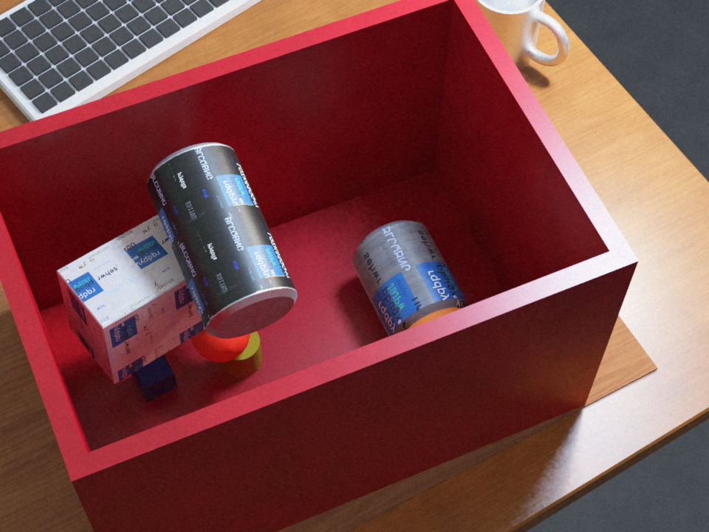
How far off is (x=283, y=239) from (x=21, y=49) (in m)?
0.307

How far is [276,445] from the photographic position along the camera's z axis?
0.879 metres

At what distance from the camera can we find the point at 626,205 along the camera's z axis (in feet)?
3.824

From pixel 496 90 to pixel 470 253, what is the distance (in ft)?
0.649

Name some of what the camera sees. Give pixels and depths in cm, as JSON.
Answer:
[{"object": "jar", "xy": [405, 276], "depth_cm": 104.5}, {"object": "box", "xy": [129, 300], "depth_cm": 93.0}]

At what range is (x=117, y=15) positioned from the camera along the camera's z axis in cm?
124.6

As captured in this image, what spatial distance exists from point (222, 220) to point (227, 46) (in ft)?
1.265

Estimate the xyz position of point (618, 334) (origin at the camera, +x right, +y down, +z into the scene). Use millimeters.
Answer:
(213, 55, 1099)

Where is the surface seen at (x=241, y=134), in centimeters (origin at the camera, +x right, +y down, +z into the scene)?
(-8.4, -9.8, 101.8)

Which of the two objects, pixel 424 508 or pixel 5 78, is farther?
pixel 5 78

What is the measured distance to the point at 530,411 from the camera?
102.8cm

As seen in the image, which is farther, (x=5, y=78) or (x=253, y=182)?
(x=5, y=78)

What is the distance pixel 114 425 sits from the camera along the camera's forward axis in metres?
1.050

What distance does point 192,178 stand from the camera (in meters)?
0.915

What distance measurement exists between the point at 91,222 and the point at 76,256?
4.2 centimetres

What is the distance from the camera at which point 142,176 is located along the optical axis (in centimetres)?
100.9

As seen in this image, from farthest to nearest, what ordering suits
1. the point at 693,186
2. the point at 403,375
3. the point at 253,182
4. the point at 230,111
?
the point at 693,186 → the point at 253,182 → the point at 230,111 → the point at 403,375

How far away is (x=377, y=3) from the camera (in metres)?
1.277
